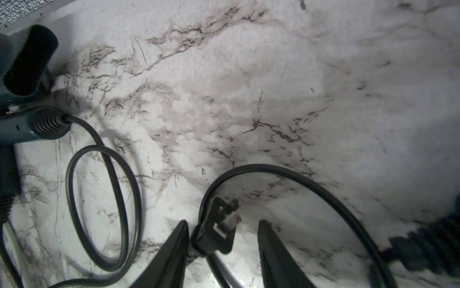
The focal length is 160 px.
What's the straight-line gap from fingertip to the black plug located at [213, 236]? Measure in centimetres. around 1 cm
